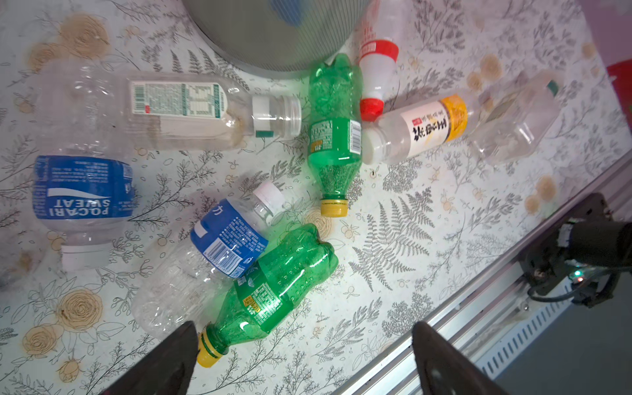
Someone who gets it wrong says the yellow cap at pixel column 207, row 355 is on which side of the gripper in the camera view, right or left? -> Right
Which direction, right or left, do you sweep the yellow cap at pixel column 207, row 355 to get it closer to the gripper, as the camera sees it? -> Right
